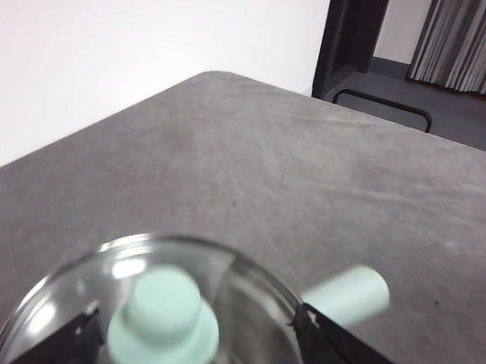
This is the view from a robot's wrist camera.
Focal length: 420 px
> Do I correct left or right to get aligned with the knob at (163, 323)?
left
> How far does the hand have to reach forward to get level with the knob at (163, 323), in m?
0.039 metres
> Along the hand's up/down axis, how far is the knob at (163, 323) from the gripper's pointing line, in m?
down 0.029 metres
